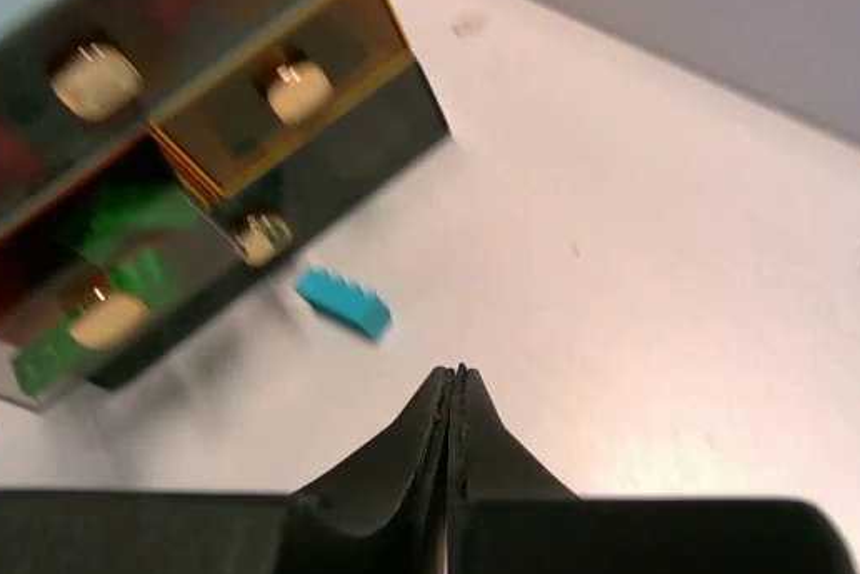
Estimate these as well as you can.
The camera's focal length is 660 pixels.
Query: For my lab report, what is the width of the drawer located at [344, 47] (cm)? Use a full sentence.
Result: To fit around the drawer located at [344, 47], the fingers should spread 6.6 centimetres.
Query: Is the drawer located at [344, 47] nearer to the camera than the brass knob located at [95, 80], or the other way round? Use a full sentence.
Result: The nearer to the camera, of the brass knob located at [95, 80] and the drawer located at [344, 47], is the brass knob.
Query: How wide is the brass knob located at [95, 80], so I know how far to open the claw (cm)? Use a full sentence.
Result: In reality, the brass knob located at [95, 80] is 4.0 centimetres wide.
